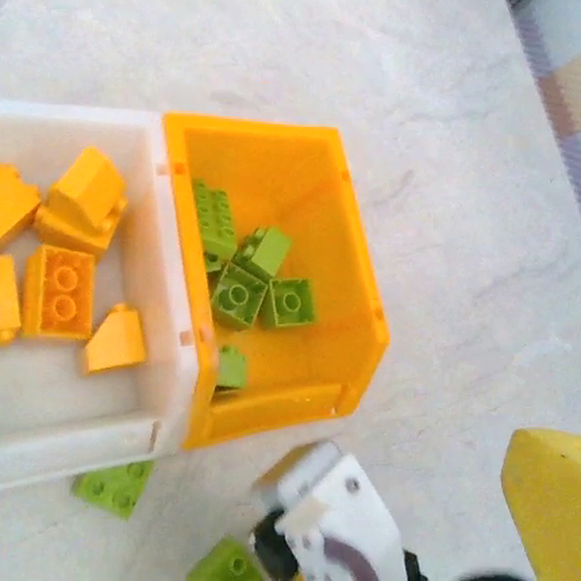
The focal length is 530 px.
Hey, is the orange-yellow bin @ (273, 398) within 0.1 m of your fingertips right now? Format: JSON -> {"answer": false}
